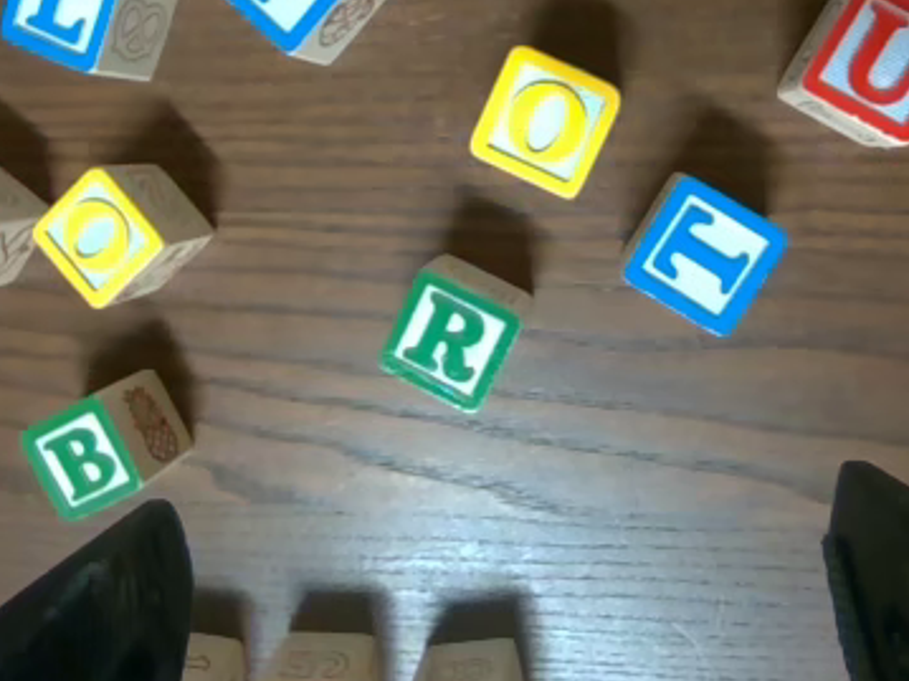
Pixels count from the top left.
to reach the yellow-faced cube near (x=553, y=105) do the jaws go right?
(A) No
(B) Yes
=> B
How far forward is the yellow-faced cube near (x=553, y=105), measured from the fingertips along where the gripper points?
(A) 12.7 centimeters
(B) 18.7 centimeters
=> A
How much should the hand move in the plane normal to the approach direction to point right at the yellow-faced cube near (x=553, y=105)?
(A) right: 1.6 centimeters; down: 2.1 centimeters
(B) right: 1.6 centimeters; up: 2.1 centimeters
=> B
